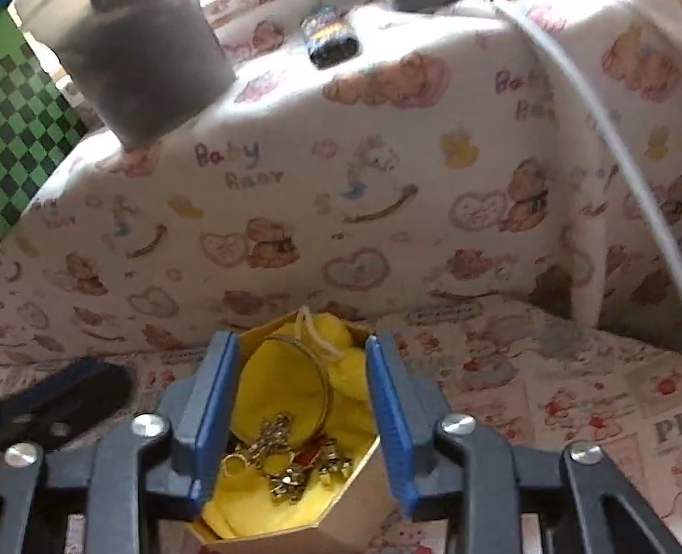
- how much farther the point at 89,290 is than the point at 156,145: 0.072 metres
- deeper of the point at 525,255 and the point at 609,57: The point at 525,255
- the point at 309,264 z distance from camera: 0.234 metres
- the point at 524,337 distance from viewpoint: 0.218 metres
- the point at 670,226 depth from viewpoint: 0.200 metres
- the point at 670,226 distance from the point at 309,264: 0.213 metres
